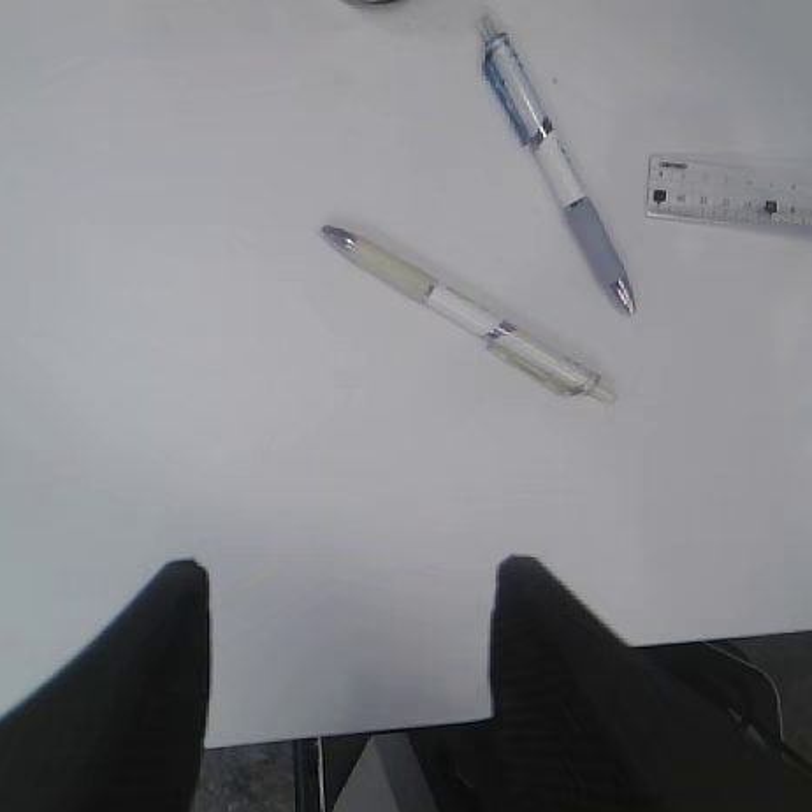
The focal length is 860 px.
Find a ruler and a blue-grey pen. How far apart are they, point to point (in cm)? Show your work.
Ruler: at (691, 188), depth ≈ 39.8 cm
Blue-grey pen: at (503, 71), depth ≈ 38.6 cm
Difference across the image ≈ 10.1 cm
Depth difference = 39.8 - 38.6 = 1.2 cm
Total distance = sqrt(difference across the image^2 + depth difference^2) = sqrt(10.1^2 + 1.2^2) = 10.2 cm
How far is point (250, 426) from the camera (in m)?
0.371
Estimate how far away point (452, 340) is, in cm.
38.2
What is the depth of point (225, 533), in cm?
36.7
